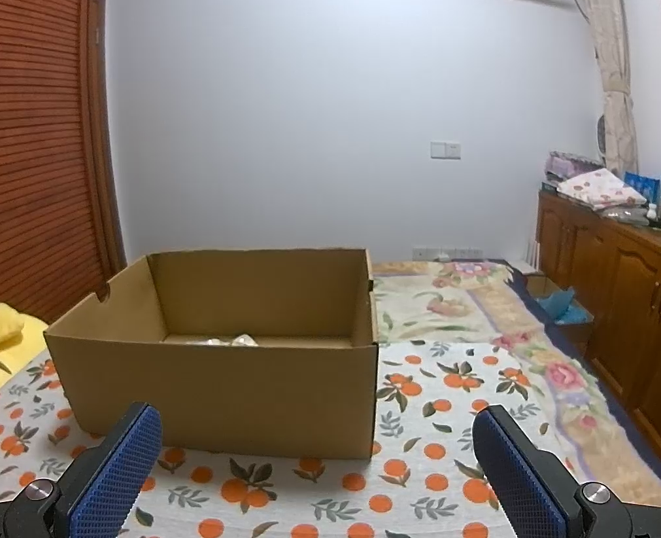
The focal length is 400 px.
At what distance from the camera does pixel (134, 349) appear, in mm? about 293 millimetres
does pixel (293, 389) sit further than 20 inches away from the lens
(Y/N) N
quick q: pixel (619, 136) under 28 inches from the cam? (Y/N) N
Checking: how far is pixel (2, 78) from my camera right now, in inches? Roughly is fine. about 28 inches
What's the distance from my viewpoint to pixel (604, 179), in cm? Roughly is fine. about 160 centimetres
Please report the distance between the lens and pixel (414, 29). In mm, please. about 1863 millimetres
